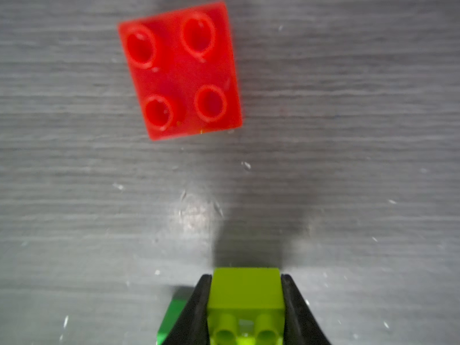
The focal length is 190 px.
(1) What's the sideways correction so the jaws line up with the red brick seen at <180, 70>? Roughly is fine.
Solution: 0.02 meters to the left
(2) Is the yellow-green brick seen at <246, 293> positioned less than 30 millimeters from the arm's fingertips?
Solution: Yep
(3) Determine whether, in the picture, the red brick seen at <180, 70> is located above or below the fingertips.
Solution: Above
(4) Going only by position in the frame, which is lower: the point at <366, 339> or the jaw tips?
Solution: The point at <366, 339>
